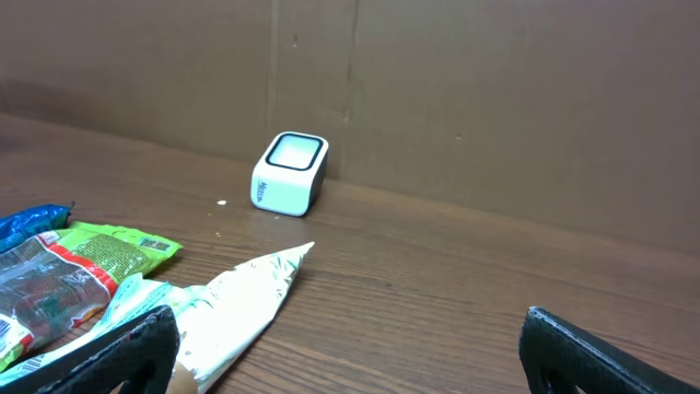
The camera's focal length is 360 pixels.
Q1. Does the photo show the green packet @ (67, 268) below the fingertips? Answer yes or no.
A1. No.

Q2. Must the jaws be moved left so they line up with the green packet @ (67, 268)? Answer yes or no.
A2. yes

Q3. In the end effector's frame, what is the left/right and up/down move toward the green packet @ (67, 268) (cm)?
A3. Shift 25.4 cm to the left and 12.1 cm down.

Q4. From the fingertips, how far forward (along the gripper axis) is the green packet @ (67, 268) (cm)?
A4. Around 18.8 cm to go.

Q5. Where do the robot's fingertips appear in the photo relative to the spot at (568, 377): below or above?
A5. The robot's fingertips appear above the spot at (568, 377) in the photo.

